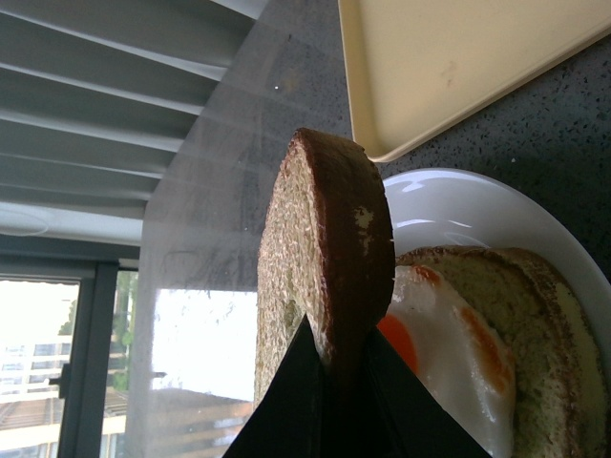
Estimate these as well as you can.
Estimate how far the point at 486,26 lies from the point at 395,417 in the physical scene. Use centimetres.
~22 centimetres
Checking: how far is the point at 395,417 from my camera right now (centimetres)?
~6 centimetres
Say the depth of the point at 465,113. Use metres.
~0.20 metres
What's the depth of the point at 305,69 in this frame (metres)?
~0.39 metres
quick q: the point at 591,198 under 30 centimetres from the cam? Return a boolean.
true
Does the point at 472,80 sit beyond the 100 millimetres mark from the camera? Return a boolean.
true
